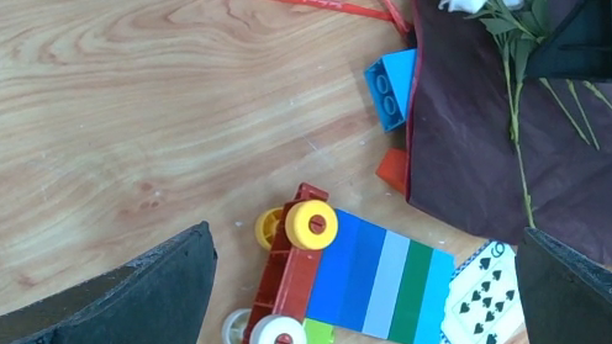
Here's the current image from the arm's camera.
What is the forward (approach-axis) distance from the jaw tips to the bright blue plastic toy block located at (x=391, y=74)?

about 20.1 cm

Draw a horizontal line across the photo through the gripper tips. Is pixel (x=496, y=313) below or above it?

below

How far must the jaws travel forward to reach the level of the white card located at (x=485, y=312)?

about 8.8 cm

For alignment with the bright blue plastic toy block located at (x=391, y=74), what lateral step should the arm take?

right by 1.5 cm

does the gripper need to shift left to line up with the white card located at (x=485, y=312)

no

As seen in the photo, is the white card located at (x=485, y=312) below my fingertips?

yes

